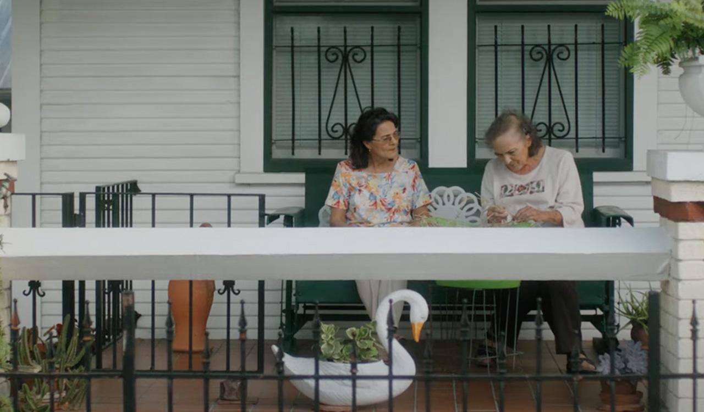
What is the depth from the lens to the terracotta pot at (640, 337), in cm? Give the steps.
Opposite edges: (632, 324), (647, 350)
Actual span parallel to the image plane ~ 15.3 cm
Apparent span = sqrt((647 - 632)**2 + (350 - 324)**2) = 30 px
Focal length ~ 1210 px
Depth = focal length * actual span / apparent span = 1210 * 15.3 / 30 = 617.1 cm
